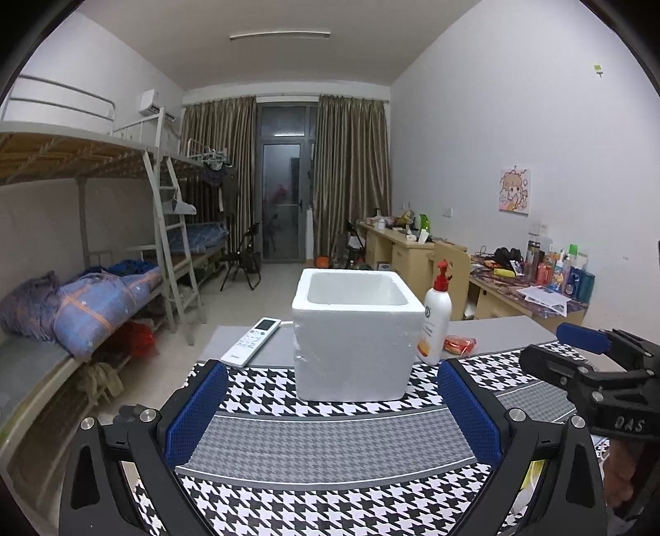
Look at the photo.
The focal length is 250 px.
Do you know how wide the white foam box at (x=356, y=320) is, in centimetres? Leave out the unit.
16.4
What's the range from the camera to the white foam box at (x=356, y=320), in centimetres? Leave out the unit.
31.5
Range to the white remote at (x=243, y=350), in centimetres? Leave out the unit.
45.4
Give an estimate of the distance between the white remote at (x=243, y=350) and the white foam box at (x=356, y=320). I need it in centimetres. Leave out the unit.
25.4
